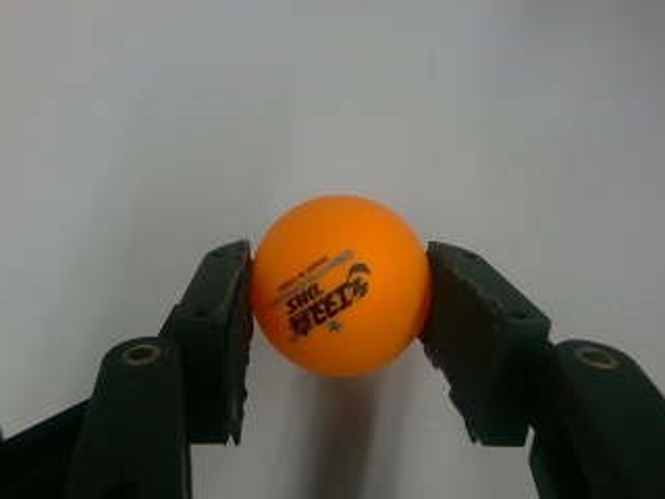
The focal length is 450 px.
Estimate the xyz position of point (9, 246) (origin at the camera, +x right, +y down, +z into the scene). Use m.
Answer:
(-0.120, -0.001, 0.158)

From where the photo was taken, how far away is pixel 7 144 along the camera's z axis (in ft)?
0.572

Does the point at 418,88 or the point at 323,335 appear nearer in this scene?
the point at 323,335

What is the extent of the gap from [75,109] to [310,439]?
159 mm

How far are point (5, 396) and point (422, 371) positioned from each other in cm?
13.4

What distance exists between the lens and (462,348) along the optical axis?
0.263 feet

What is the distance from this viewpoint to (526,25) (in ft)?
0.607

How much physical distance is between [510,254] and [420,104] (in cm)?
6.5

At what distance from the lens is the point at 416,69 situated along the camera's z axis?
0.179 meters

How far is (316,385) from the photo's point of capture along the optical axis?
138mm

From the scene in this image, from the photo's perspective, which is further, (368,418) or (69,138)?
(69,138)

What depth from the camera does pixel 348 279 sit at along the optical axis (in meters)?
0.076

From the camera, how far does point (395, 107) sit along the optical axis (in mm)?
173

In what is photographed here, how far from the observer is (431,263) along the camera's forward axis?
0.092 meters

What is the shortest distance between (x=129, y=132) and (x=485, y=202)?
0.450 feet

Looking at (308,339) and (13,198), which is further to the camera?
(13,198)

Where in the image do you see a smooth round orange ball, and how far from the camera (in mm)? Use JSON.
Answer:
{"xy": [341, 283], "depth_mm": 76}

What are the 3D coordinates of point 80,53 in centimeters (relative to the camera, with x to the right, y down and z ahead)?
(-11.1, -8.7, 19.0)
